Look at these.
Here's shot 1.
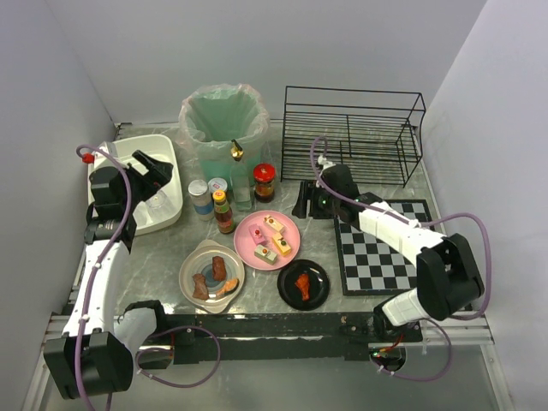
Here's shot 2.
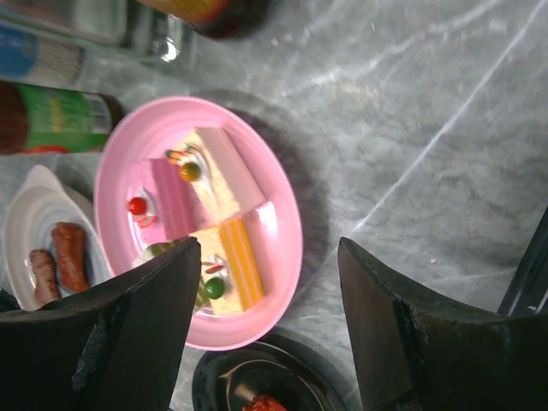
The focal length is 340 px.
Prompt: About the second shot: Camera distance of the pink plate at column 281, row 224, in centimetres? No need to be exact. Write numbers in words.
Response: Twenty-five centimetres.

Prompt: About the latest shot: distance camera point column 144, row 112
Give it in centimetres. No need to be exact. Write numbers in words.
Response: Twenty-six centimetres.

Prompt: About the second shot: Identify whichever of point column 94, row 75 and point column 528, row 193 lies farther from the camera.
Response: Point column 94, row 75.

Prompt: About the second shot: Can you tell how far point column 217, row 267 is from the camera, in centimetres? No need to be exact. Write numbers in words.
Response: Twenty-three centimetres.

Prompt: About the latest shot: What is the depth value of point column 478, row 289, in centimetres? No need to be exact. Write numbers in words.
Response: Twenty centimetres.

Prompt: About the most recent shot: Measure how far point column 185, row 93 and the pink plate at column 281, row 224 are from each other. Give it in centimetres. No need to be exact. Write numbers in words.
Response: Thirteen centimetres.

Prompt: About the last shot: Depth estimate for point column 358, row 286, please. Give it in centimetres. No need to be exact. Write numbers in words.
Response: Eleven centimetres.

